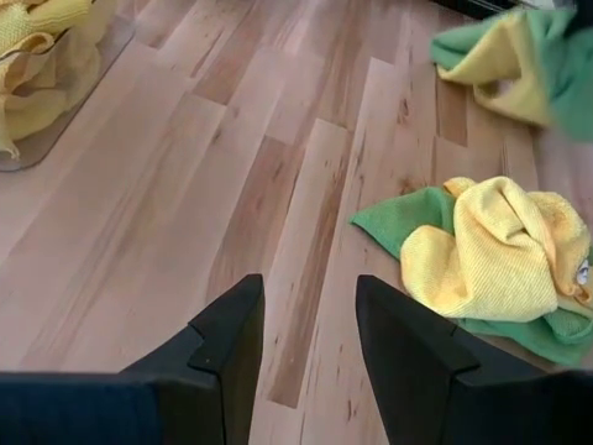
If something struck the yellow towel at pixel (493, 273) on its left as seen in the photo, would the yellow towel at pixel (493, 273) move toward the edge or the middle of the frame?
The edge
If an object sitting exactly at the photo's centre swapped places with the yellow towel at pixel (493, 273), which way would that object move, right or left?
Right
